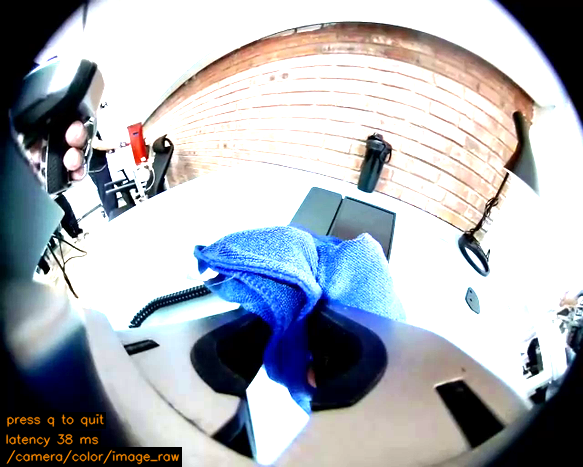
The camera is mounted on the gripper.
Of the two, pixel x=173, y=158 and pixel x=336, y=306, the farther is pixel x=173, y=158.
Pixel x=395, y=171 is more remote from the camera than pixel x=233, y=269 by 0.350 meters.
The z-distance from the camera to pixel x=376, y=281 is 0.084 meters.
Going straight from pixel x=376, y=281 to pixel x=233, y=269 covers 0.095 meters.
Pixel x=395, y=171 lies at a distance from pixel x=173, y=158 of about 2.120 meters.
